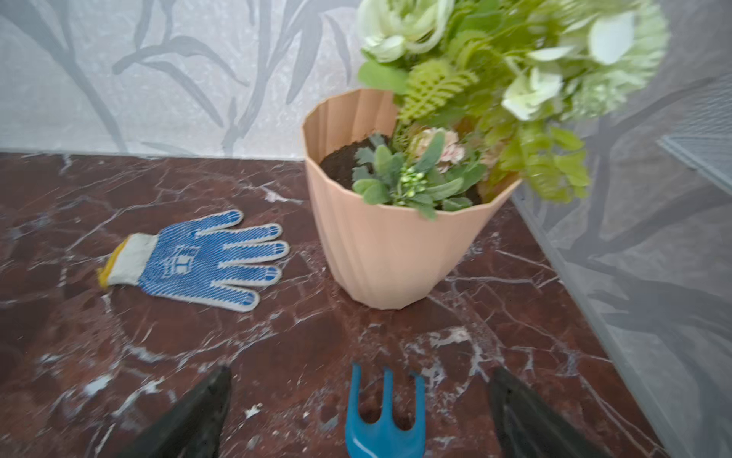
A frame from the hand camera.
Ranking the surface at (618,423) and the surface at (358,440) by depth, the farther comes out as the surface at (618,423).
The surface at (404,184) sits 18.9 cm from the camera.
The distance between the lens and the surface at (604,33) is 12.4 cm.
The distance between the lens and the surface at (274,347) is 28.9 cm.
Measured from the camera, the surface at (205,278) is 33.0 cm away.
